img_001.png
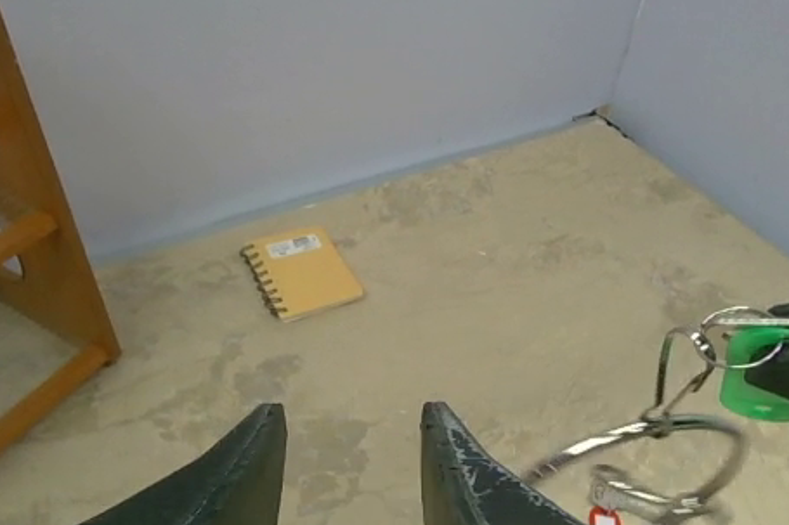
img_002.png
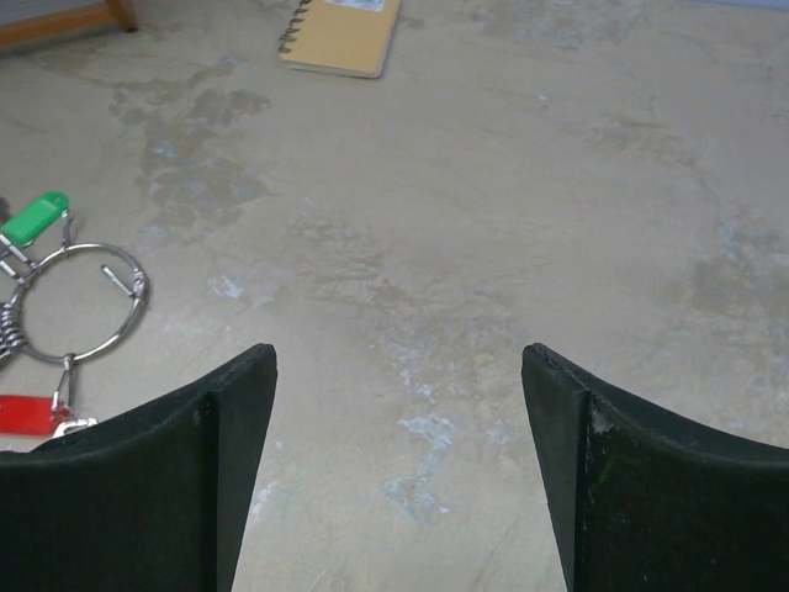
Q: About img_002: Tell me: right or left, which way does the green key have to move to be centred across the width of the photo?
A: right
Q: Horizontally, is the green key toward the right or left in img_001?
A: right
